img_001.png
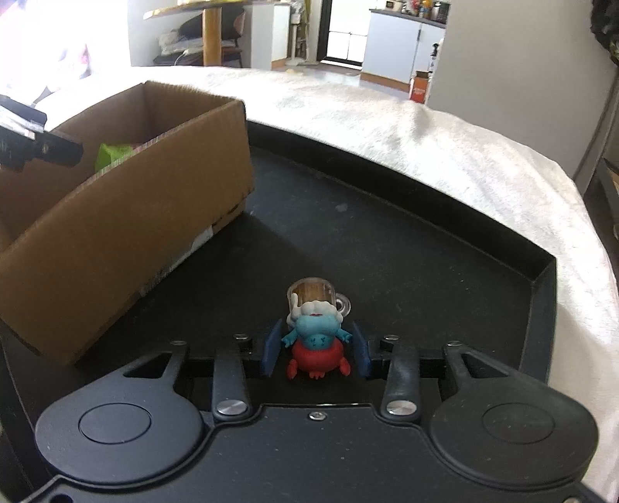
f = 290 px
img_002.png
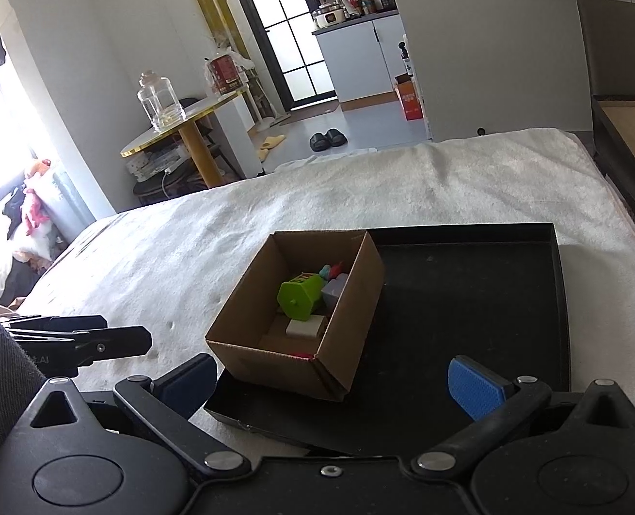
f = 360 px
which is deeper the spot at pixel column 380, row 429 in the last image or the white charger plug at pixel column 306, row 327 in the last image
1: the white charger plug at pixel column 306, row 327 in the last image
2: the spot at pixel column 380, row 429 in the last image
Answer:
1
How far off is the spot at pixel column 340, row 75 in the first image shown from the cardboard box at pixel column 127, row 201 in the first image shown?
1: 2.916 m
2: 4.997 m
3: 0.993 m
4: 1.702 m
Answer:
1
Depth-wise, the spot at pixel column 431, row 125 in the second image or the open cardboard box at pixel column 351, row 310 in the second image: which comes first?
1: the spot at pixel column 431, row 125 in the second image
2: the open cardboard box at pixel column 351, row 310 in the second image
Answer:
2
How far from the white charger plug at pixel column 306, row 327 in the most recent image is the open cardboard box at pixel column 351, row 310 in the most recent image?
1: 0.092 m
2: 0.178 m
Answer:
1
